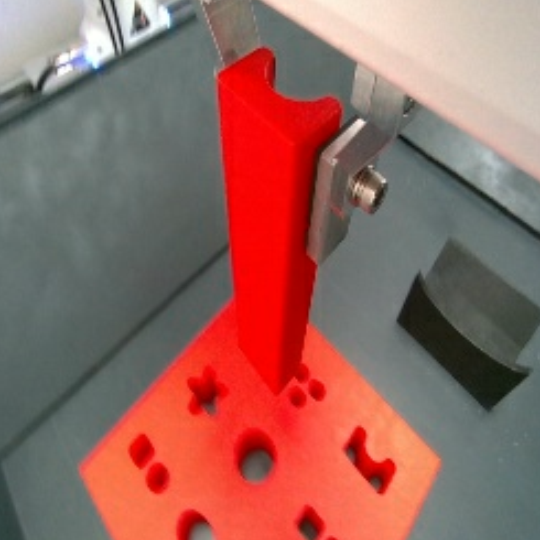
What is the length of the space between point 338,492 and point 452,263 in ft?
0.89

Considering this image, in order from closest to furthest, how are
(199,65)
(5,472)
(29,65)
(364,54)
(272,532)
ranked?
(364,54) < (272,532) < (5,472) < (199,65) < (29,65)

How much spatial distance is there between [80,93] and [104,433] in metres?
0.28

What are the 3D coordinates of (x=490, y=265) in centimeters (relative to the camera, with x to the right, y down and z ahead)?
(29.6, -0.4, 46.6)

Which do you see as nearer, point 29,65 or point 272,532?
point 272,532

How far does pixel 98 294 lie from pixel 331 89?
0.41m

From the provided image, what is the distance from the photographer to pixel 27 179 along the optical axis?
353 millimetres

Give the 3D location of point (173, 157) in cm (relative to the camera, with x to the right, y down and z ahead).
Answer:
(-12.1, -10.5, 42.8)

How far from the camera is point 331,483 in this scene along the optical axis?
299mm

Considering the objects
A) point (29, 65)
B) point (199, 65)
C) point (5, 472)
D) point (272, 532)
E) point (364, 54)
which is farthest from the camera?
point (29, 65)

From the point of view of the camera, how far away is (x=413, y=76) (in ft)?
0.24

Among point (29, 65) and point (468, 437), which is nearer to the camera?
point (468, 437)

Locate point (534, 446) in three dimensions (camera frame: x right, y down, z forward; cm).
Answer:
(27.5, 13.8, 36.2)

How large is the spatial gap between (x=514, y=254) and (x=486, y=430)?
207 mm

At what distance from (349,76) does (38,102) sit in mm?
443

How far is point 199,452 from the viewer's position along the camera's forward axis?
1.018 ft

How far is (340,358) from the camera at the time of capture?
352mm

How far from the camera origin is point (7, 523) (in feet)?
1.04

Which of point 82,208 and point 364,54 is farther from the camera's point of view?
point 82,208

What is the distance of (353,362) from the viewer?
403 mm

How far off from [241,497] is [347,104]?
46.7 cm

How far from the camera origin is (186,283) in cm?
44.7

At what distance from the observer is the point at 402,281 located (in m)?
0.46
